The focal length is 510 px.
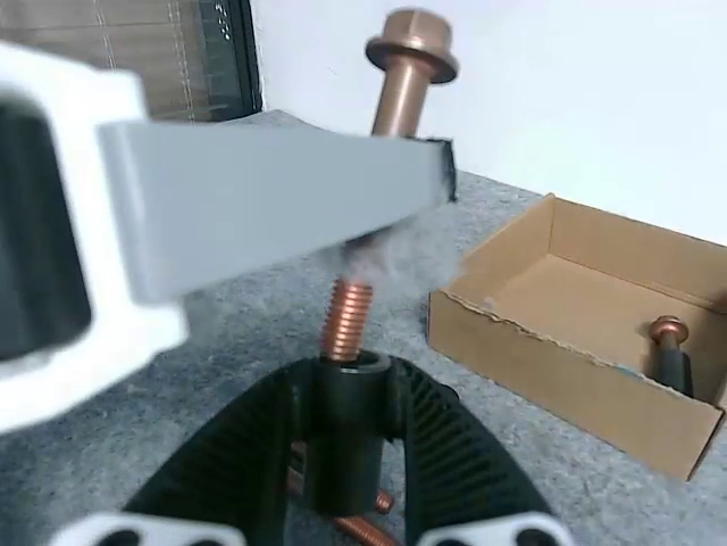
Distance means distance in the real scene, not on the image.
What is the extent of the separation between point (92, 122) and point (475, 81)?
494mm

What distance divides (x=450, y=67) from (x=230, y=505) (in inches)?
4.18

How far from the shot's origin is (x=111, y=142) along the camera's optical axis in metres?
0.061

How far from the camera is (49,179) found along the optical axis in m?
0.060

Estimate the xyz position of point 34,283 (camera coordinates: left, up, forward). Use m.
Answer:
(0.040, -0.001, 0.060)

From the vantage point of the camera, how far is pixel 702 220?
0.417 m

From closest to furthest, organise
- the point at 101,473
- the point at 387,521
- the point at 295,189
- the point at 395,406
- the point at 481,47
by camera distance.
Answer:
the point at 295,189 → the point at 395,406 → the point at 387,521 → the point at 101,473 → the point at 481,47

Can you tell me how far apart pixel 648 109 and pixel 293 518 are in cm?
39.4

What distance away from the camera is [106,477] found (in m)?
0.242

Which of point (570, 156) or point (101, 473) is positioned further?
point (570, 156)

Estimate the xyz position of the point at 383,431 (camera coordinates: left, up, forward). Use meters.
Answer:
(-0.001, -0.035, 0.114)

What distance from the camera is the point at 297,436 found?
0.353ft

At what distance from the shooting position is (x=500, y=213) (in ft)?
1.538

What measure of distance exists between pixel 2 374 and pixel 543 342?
230 mm

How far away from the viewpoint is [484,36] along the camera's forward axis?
48.2 cm

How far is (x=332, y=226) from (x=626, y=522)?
8.28 inches

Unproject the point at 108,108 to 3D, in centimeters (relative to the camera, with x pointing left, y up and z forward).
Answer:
(3.3, 2.0, 6.3)

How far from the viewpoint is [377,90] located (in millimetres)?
599

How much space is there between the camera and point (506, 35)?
1.532ft

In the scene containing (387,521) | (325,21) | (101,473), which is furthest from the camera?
(325,21)

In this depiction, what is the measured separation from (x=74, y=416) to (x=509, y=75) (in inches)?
17.24

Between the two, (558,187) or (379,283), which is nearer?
(379,283)

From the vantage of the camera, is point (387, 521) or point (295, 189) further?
point (387, 521)
